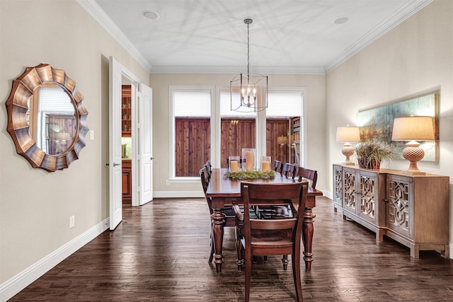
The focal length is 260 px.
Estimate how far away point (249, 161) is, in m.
3.146
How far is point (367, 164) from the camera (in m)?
3.424
